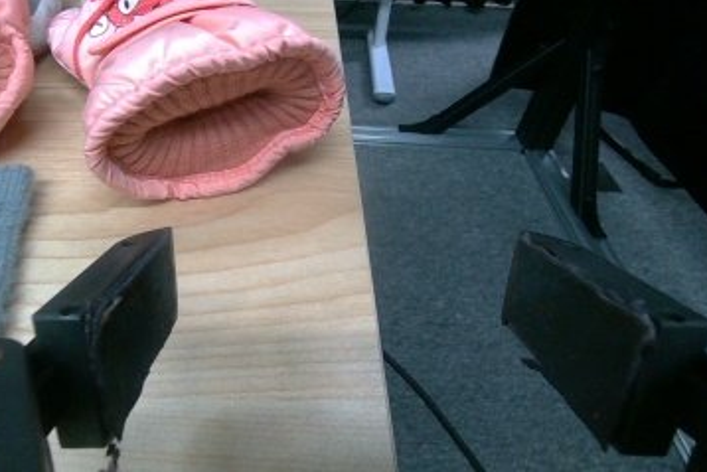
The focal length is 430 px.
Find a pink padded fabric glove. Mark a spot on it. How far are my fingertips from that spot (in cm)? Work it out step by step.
Where the fingertips would meet: at (331, 259), depth ≈ 11.2 cm
Pink padded fabric glove: at (216, 81), depth ≈ 14.3 cm
Forward = object depth - fingertip depth = 14.3 - 11.2 = 3.1 cm
Right of the fingertips ≈ -3.6 cm
Down from the fingertips ≈ -5.7 cm
Distance = √(forward² + right² + down²) = √(3.1² + (-3.6)² + (-5.7)²) = 7.4 cm
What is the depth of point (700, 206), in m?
1.078
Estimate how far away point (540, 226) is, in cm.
104.1
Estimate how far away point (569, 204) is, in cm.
108.2
